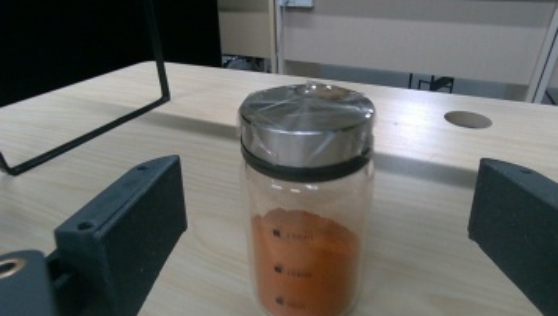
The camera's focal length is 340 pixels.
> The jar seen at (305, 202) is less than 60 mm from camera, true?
no
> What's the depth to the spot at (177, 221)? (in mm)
96 mm
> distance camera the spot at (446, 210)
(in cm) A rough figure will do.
26 cm
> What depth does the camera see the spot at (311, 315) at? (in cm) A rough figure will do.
17 cm
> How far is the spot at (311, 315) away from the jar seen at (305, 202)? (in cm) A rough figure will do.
7 cm
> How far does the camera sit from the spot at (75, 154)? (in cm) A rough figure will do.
35 cm
